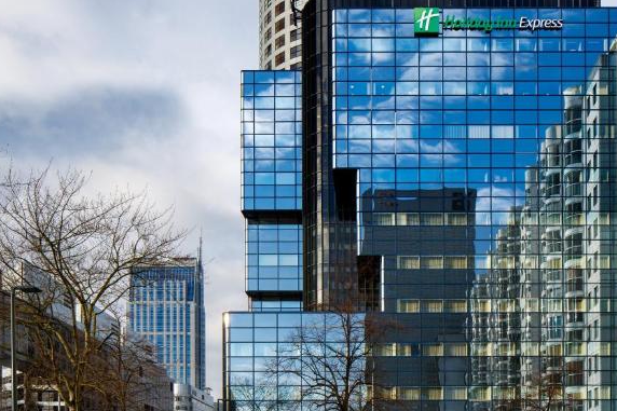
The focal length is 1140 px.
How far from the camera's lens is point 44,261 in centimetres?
4508

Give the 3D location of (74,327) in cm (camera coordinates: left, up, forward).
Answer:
(903, -474, 4489)

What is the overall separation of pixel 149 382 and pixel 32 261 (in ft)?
85.3

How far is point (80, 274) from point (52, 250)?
1.82 m

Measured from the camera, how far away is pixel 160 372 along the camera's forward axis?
5591 cm

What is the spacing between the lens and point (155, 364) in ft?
171

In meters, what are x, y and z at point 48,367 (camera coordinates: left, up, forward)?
(10.33, -6.44, 46.07)

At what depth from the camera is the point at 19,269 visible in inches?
1803

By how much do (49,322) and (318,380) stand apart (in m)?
26.4

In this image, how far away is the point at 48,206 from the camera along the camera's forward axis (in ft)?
149

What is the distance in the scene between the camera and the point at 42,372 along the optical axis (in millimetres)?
46527

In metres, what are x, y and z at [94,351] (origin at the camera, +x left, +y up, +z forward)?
(8.09, -5.52, 43.77)

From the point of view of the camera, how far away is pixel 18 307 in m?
45.5

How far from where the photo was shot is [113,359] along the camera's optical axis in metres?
61.5

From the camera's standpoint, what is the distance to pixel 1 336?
5246 cm
